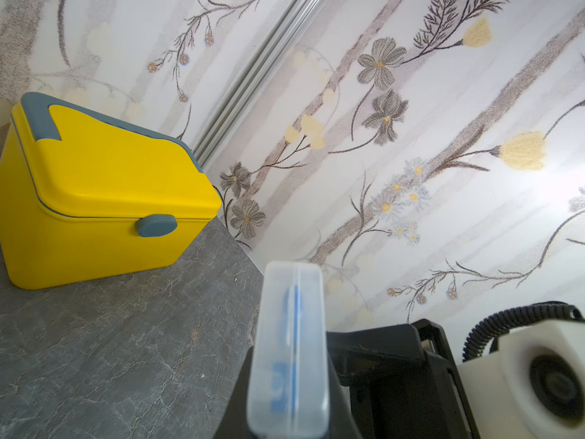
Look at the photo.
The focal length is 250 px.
camera-nearest of the point at <45, 130> and the point at <30, 66>: the point at <45, 130>
camera range to the point at <43, 59>: 32 cm
less depth (the point at <380, 97> vs the point at <76, 398>): the point at <76, 398>
estimated depth of the point at <1, 117>: 33 cm
3D distance between the point at <76, 398> and the point at <380, 97>: 66 cm
viewer distance to the point at <42, 274>: 26 cm
